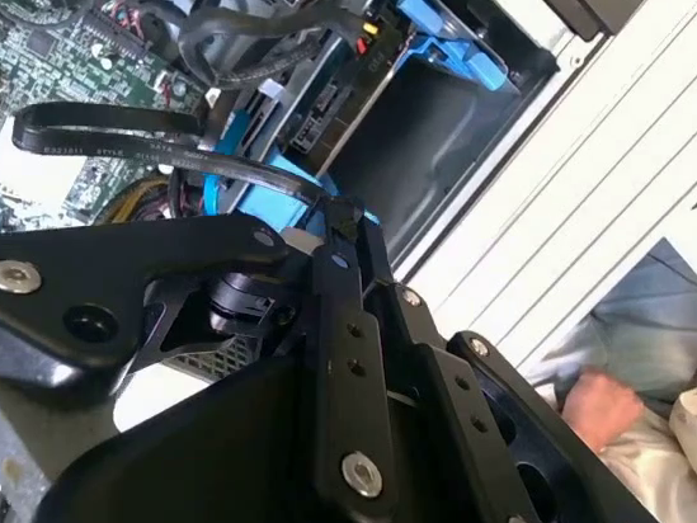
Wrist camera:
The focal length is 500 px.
Operator: Kindly provide the distance between point (208, 277) and point (310, 279).
A. 0.9 inches B. 1.6 inches
Robot: A
Operator: So how far away from us is point (310, 279) in this picture?
A. 17.0 inches B. 4.2 inches C. 8.5 inches D. 2.1 inches
Robot: B
Operator: Estimate the camera's range to point (387, 493).
A. 1.4 inches B. 2.5 inches
Robot: B
Operator: If I'm looking through this camera, how far away is point (542, 471)?
A. 3.8 inches B. 1.8 inches
Robot: A
Operator: Okay, point (394, 26) versus point (241, 136): which one's closer to the camera?
A. point (241, 136) B. point (394, 26)
Robot: B
Operator: Which of point (208, 277) and point (390, 210) is the camera farther from?
A. point (208, 277) B. point (390, 210)
Robot: B
Operator: Report the point-to-point distance between point (542, 471) and point (387, 493).
A. 1.8 inches B. 0.9 inches
Robot: A
